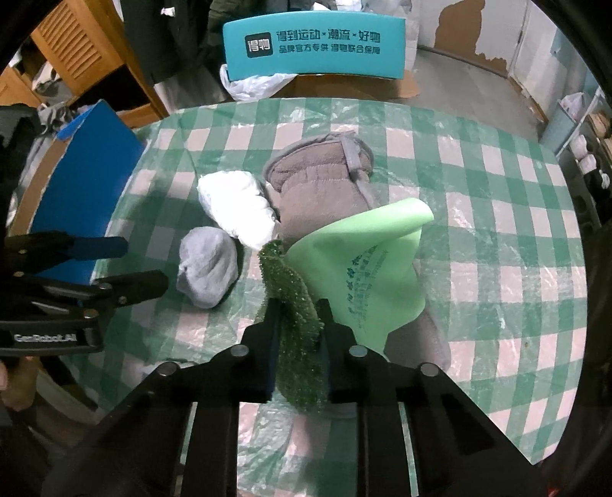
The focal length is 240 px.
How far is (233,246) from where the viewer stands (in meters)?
0.19

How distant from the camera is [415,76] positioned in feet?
2.58

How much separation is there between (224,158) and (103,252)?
16.0cm

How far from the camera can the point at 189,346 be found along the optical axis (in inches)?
7.09

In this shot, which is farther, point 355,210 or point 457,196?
point 457,196

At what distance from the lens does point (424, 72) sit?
0.79 m

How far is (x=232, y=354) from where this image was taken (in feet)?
0.26

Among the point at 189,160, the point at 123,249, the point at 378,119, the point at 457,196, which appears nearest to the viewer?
the point at 123,249

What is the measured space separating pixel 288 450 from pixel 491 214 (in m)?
0.28

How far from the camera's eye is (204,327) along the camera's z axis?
0.19m

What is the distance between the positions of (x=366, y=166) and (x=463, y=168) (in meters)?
0.13

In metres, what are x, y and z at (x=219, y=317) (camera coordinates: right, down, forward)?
(-0.066, 0.060, 0.188)

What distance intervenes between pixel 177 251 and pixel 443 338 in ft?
0.80

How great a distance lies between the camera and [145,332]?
0.18m

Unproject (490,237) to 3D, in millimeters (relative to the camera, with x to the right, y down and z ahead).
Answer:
(186, -10, 170)

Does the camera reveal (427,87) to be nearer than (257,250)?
No

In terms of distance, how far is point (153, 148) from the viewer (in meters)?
0.25

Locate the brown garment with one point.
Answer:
(317,183)
